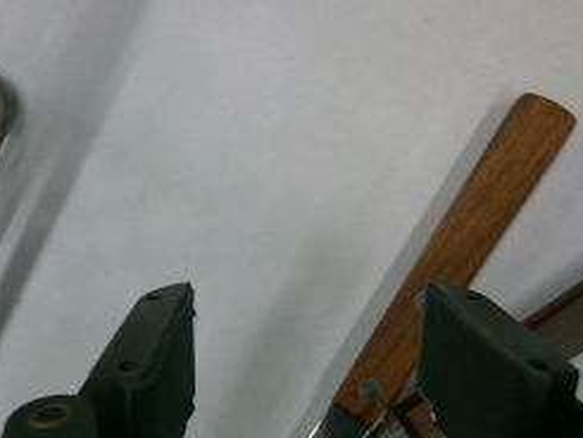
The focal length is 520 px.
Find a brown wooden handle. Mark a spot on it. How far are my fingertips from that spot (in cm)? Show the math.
Where the fingertips would meet: at (310, 320), depth: about 11.4 cm
Brown wooden handle: at (538, 124), depth: about 13.3 cm
Forward = object depth - fingertip depth = 13.3 - 11.4 = 1.9 cm
Right of the fingertips: about 6.1 cm
Down from the fingertips: about -4.9 cm
Distance = sqrt(forward^2 + right^2 + down^2) = sqrt(1.9^2 + 6.1^2 + (-4.9)^2) = 8.1 cm
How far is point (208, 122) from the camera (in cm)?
15.1
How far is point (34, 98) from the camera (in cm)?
15.6
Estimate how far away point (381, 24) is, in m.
0.145
